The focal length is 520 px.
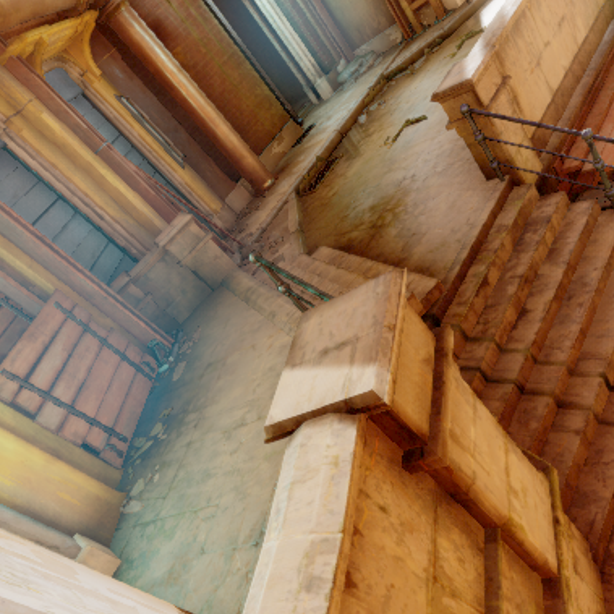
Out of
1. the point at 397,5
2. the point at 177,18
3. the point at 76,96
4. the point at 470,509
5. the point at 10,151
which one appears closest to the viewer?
the point at 470,509

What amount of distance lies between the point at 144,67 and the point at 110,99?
1286 millimetres

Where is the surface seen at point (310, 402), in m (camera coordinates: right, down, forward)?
(0.02, 0.38, 1.98)

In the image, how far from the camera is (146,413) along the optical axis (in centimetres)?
636

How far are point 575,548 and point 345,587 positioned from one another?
8.60 ft

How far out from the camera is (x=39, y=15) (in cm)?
810

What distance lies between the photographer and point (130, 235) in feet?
28.1

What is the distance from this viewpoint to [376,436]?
6.41 feet

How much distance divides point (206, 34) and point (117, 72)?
2301 millimetres

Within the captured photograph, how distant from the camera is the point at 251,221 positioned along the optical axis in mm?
11097

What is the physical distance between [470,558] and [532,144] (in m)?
5.30

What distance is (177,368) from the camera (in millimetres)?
6656

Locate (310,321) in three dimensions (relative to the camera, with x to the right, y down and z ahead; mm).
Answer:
(28, 81, 2451)

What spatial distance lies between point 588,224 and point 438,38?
305 inches

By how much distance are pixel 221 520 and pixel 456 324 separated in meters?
2.78

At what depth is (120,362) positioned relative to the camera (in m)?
6.56

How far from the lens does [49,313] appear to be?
6152 mm

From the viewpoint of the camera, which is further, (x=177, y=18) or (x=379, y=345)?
(x=177, y=18)

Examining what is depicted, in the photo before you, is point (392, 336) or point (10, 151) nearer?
point (392, 336)

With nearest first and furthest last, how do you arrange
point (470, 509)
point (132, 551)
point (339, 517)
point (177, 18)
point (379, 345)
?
point (339, 517) → point (379, 345) → point (470, 509) → point (132, 551) → point (177, 18)

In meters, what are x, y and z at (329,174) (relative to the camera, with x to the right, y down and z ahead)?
(0.51, -2.50, 10.46)

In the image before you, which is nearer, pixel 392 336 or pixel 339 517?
pixel 339 517

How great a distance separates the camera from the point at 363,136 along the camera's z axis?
35.0ft
